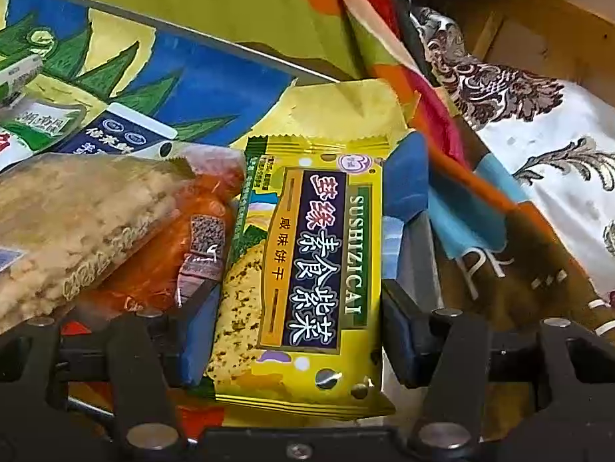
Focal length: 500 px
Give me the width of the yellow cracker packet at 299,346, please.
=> 44 mm
